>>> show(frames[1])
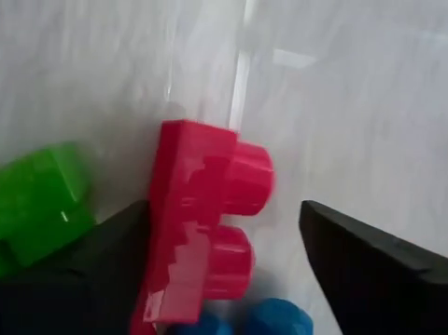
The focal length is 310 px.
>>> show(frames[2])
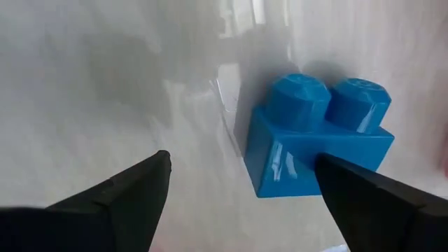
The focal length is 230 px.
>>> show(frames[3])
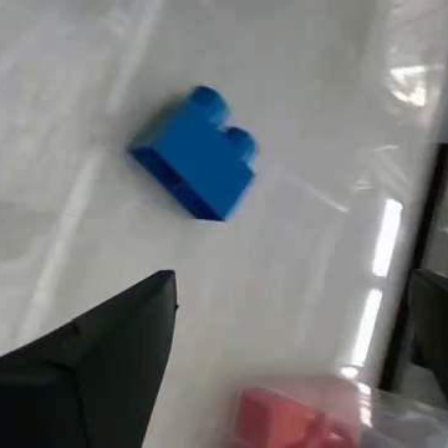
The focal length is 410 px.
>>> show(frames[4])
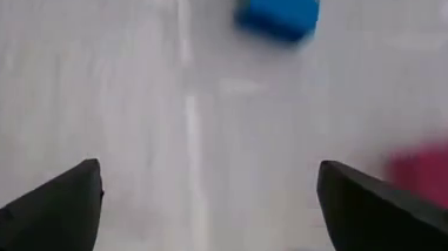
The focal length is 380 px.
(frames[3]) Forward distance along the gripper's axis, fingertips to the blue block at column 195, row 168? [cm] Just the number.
12.7

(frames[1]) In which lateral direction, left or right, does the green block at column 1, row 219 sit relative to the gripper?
left

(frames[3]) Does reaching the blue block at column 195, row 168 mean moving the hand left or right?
left

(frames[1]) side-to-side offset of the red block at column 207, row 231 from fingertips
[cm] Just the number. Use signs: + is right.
-0.7

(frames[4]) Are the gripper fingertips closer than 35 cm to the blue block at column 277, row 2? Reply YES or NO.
YES

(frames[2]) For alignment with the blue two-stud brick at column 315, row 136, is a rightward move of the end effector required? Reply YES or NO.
YES

